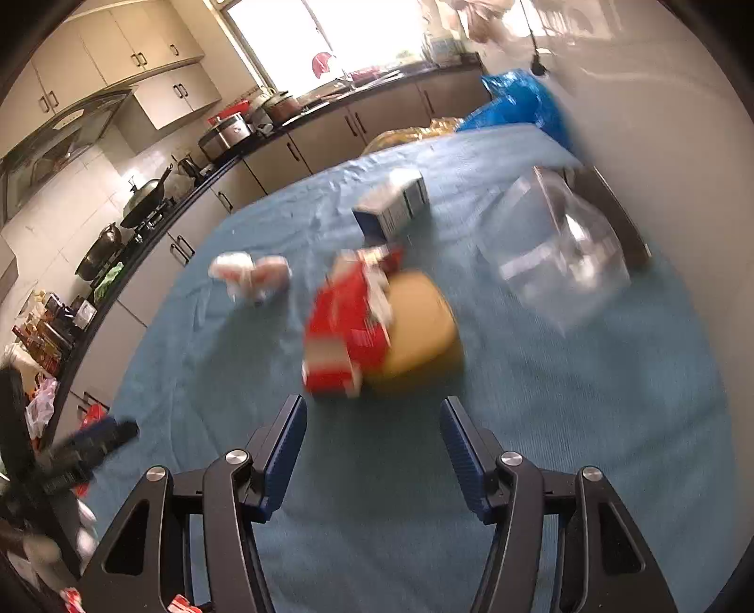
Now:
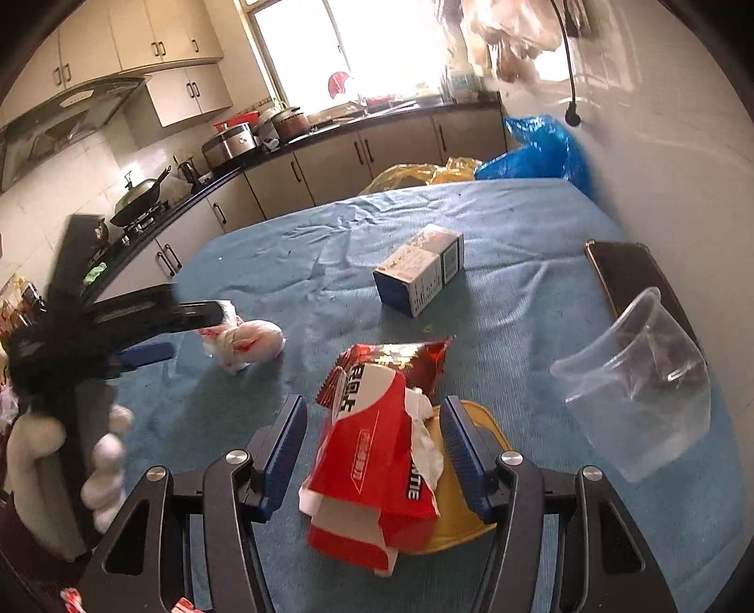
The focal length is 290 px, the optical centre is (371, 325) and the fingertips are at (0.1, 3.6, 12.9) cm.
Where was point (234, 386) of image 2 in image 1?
[254, 314]
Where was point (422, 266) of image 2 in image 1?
[388, 201]
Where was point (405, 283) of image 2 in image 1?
[375, 215]
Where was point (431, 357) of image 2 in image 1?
[392, 255]
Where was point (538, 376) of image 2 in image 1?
[483, 267]
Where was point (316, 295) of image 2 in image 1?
[315, 238]
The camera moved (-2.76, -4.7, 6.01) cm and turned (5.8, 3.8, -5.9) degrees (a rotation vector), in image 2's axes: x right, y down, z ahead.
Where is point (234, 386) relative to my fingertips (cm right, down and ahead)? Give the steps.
Match in image 1: (254, 314)
Lens distortion: too large to triangulate
Estimated depth ≈ 21.5 cm
Right of the camera ≈ -11.2 cm
Down from the camera ≈ 5.0 cm
From the fingertips = (right, down, depth) − fingertips = (-11.2, 5.0, 21.5) − (0.1, 3.6, 12.9) = (-11.3, 1.4, 8.6) cm
Between the fingers? no
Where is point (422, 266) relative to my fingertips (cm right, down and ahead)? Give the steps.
Match in image 1: (388, 201)
Lens distortion: small
With the camera's turn undone = (388, 201) rotated by (-5.8, -3.8, 5.9) degrees = (379, 236)
Parallax in x = 379 − 422 = -43 px
Pixels from centre = 379 − 371 = 8 px
Depth = (focal length × move right − pixels from centre × move ahead) / parallax = (290 × (-2.76) − 8 × 6.01) / (-43) = (-800.4 − 48.08) / (-43) = -848.48 / (-43) = 19.7 cm
Right of the camera = (x − centre x) × depth / focal length = (422 − 371) × 19.7 / 290 = 3.5 cm
Down from the camera = (y − centre y) × depth / focal length = (266 − 325) × 19.7 / 290 = -4.0 cm
From the fingertips = (right, down, depth) − fingertips = (3.5, -4.0, 19.7) − (0.1, 3.6, 12.9) = (3.4, -7.6, 6.8) cm
Between the fingers? no
